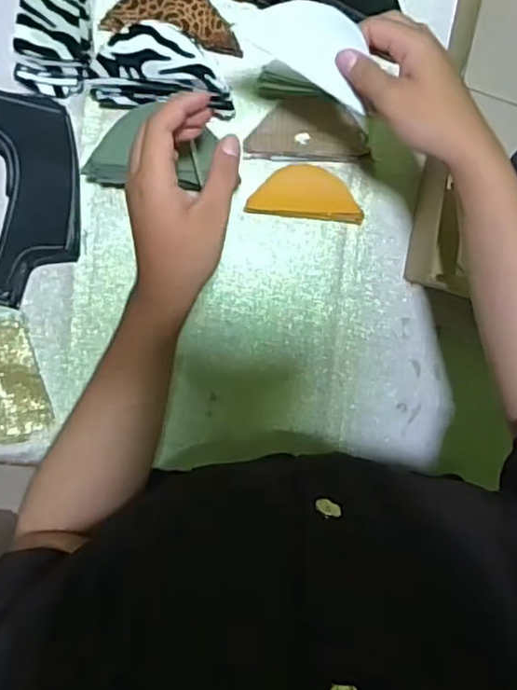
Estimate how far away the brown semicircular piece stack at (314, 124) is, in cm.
60.6
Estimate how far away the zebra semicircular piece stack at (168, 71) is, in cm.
54.8
